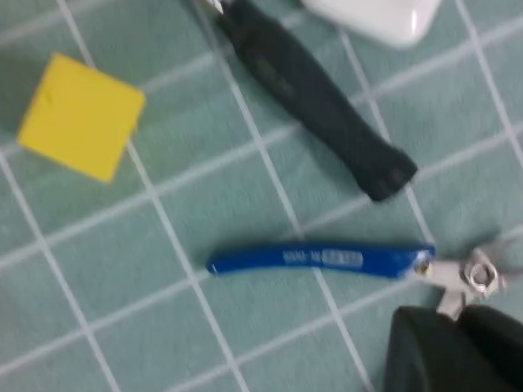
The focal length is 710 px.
Please tell me the depth of the yellow block as seen from the camera.
a) 16.9 centimeters b) 11.7 centimeters c) 24.4 centimeters d) 35.3 centimeters
Answer:
c) 24.4 centimeters
Please compute the straight-line distance between the black-handled screwdriver near 274,56 and the yellow block near 84,112.
a) 7.5 centimeters b) 3.9 centimeters
Answer:
a) 7.5 centimeters
Planning a pinch grasp: is the yellow block narrower than the 5.4 centimeters finger gap?
a) Yes b) No
Answer:
a) Yes
